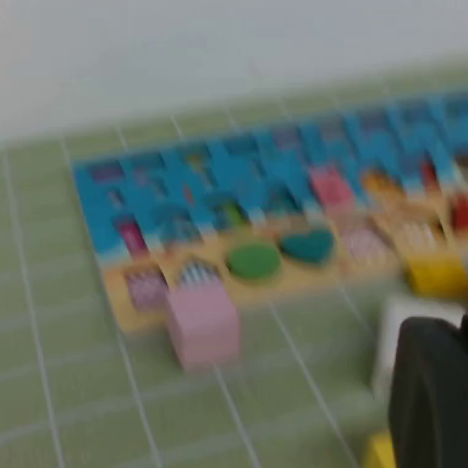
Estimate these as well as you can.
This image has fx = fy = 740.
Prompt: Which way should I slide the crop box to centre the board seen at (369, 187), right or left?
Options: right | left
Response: right

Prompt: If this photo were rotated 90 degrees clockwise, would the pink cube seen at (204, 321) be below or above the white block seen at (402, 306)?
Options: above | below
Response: above

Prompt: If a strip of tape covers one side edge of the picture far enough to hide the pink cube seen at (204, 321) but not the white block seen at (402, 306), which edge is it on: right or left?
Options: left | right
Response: left

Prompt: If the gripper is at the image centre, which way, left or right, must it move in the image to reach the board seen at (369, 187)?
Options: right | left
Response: right

